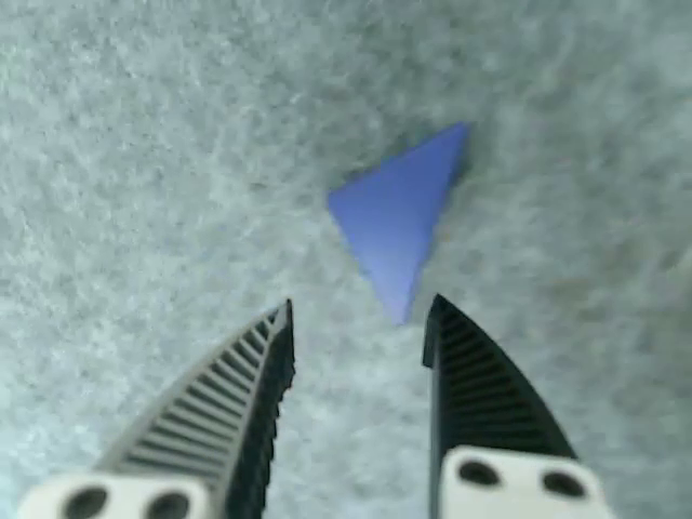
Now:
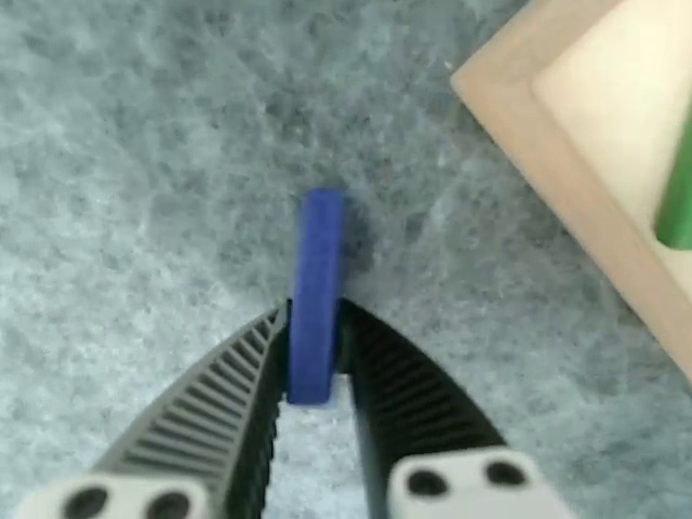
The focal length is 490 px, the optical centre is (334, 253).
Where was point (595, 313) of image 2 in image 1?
out of view
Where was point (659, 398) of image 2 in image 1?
out of view
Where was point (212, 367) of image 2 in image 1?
on the gripper
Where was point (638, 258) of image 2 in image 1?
out of view
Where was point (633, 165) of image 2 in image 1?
out of view
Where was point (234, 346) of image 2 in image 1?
on the gripper
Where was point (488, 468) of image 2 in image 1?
on the gripper
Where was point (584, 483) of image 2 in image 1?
out of view
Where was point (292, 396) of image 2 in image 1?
on the gripper
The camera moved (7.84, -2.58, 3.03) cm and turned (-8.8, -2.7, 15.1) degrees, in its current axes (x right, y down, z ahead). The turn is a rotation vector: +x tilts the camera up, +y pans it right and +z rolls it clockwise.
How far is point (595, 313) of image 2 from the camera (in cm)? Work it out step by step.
In image 1: out of view, so can't triangulate
Depth by eye ≈ 12.6 cm
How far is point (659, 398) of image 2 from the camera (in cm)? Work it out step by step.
In image 1: out of view, so can't triangulate
Depth by eye ≈ 14.1 cm
